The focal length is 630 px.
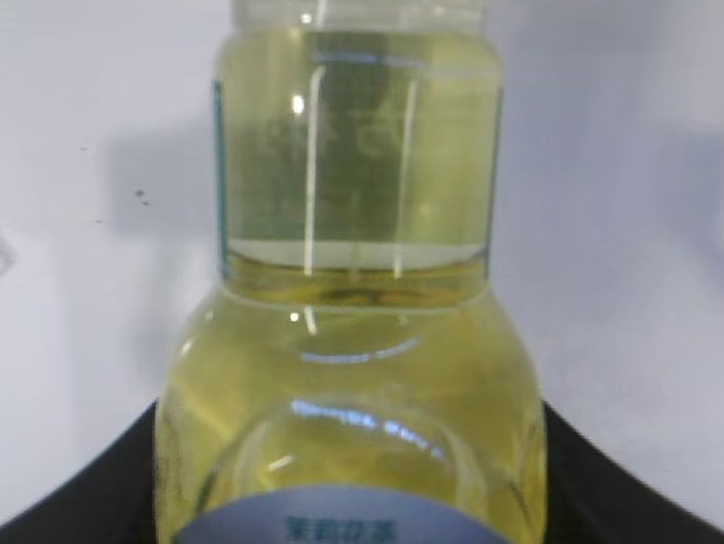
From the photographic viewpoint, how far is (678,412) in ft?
0.598

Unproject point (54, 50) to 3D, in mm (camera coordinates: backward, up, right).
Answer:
(-153, 55, -76)

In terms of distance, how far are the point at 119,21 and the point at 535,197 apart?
4.47 inches

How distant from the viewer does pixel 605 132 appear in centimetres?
16.1

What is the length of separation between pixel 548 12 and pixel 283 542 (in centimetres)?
13.3

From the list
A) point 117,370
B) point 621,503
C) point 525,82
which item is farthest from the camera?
point 117,370

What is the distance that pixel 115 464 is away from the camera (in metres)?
0.084

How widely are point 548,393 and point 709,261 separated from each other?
5.5 centimetres

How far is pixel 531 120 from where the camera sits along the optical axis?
160 mm

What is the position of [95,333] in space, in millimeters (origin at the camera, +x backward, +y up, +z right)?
(-175, -17, -75)

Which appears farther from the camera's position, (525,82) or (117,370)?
(117,370)

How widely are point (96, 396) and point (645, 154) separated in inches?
6.44

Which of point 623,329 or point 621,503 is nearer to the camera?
point 621,503

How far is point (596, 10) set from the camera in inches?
6.00

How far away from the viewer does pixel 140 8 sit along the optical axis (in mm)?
151

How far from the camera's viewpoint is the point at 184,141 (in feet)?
0.526

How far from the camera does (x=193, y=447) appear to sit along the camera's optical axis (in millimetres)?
97

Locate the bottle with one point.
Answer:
(353, 359)
